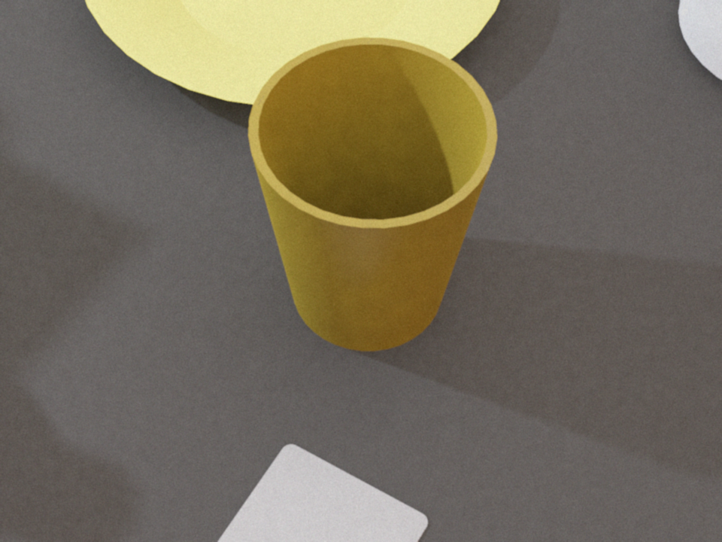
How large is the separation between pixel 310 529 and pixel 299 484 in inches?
0.64

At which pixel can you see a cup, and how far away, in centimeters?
(371, 164), 50.0 centimeters

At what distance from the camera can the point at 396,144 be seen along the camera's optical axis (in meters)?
0.49

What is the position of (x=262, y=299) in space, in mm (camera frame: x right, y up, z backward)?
(-35, -10, -509)

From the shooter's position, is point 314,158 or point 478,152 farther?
point 314,158

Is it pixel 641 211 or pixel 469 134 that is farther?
pixel 641 211

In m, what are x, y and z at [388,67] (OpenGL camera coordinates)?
(0.009, 0.066, -0.468)

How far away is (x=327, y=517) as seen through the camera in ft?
1.51

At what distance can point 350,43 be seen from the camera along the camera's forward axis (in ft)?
1.51

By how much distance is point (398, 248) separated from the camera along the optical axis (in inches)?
17.04

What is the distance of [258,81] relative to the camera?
1.803 ft

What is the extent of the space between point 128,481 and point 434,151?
0.15m

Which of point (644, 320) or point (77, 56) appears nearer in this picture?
point (644, 320)

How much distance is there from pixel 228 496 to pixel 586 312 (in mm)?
141

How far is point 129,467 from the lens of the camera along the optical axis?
471 mm

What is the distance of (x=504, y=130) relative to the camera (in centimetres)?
55.5

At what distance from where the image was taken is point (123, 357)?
0.49 metres

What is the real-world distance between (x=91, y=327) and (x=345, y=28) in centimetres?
16.5
